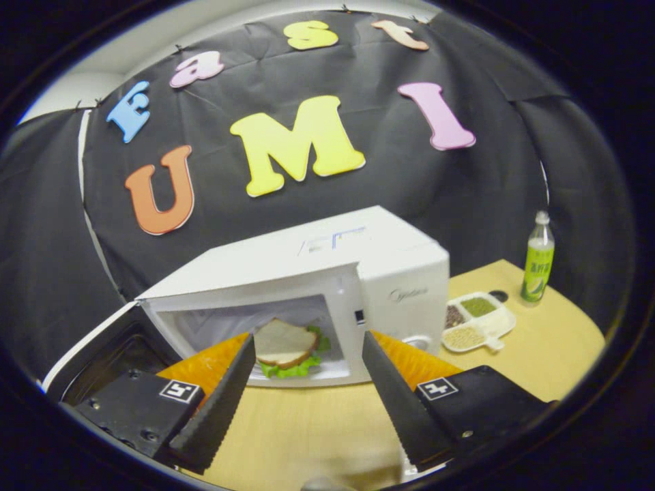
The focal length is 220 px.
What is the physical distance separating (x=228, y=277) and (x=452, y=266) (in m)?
0.66

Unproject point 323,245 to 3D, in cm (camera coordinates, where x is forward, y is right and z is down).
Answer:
(29.9, -0.5, 0.1)

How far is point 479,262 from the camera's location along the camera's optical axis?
2.056ft

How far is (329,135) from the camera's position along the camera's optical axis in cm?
56.7

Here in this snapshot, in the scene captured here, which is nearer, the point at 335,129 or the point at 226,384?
the point at 226,384

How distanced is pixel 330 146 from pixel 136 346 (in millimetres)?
687

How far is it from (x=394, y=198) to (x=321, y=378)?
53.6 cm

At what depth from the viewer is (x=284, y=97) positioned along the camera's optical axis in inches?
21.00

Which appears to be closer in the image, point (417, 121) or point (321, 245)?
point (321, 245)

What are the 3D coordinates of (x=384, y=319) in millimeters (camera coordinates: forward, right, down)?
(194, 56, 80)

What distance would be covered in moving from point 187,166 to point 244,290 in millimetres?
610

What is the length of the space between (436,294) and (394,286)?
0.161 ft

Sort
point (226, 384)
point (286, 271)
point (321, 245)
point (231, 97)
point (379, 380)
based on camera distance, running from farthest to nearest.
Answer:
point (231, 97) → point (321, 245) → point (286, 271) → point (379, 380) → point (226, 384)

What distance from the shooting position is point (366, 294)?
18.7 cm

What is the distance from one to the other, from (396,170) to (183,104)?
0.79 m

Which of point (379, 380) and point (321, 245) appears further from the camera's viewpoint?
point (321, 245)

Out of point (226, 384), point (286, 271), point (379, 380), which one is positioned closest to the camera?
point (226, 384)

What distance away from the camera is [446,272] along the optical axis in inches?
7.07

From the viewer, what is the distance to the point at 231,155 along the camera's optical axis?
572mm

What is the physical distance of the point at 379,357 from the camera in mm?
108

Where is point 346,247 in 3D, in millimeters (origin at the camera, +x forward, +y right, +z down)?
(268, 24, 3)

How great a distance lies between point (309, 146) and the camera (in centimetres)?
57.5

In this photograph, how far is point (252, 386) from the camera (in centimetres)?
31.9
